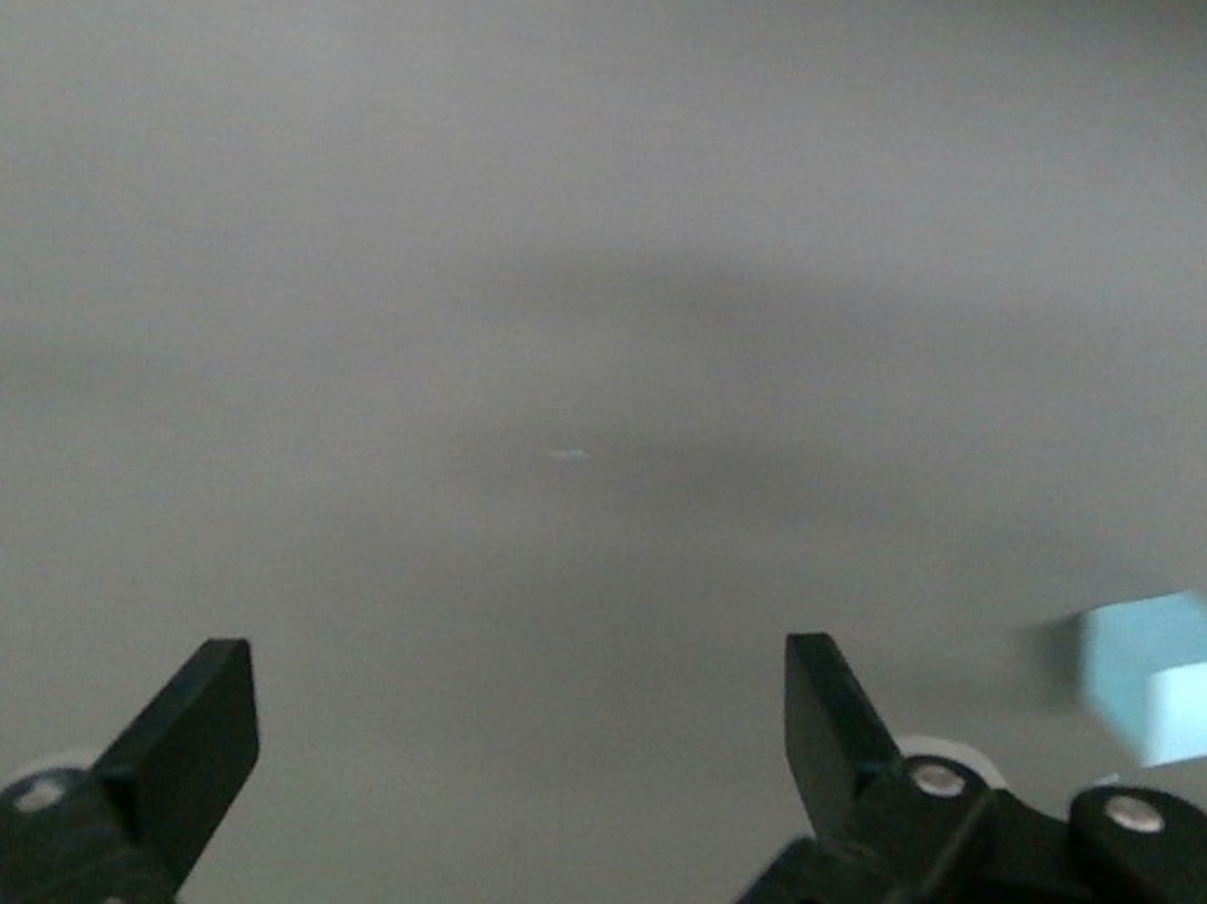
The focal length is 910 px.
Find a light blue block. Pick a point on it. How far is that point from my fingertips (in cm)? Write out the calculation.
Where the fingertips would meet: pixel (523, 694), depth: about 16.4 cm
Light blue block: pixel (1170, 675), depth: about 47.6 cm
Ahead = object depth - fingertip depth = 47.6 - 16.4 = 31.2 cm
Right of the fingertips: about 32.2 cm
Down from the fingertips: about 10.9 cm
Straight-line distance = sqrt(ahead^2 + right^2 + down^2) = sqrt(31.2^2 + 32.2^2 + 10.9^2) = 46.1 cm
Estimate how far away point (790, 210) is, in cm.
44.8
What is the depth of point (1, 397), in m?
0.448
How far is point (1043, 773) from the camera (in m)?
0.563
